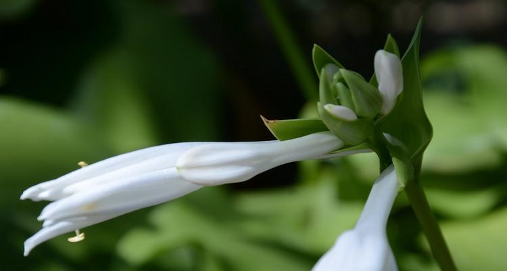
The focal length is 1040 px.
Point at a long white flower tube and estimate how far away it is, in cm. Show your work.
Location: (161, 178)
Edge pixels: (21, 197), (361, 151)
Size in the image = sqrt((361 - 21)^2 + (197 - 151)^2) = 343 px
True size: about 11.0 cm
Depth = focal length * true size / size in the image = 1040 * 11.0 / 343 = 33.4 cm
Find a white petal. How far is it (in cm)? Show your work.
Location: (106, 168)
Edge pixels: (21, 196), (199, 143)
Size in the image = sqrt((199 - 21)^2 + (196 - 143)^2) = 186 px
True size: about 6.0 cm
Depth = focal length * true size / size in the image = 1040 * 6.0 / 186 = 33.5 cm
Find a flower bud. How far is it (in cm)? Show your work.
Location: (389, 78)
Edge pixels: (386, 51), (390, 110)
Size in the image = sqrt((390 - 386)^2 + (110 - 51)^2) = 59 px
True size: about 1.9 cm
Depth = focal length * true size / size in the image = 1040 * 1.9 / 59 = 33.5 cm
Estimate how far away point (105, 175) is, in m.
0.332
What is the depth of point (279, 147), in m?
0.342
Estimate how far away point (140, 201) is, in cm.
32.9
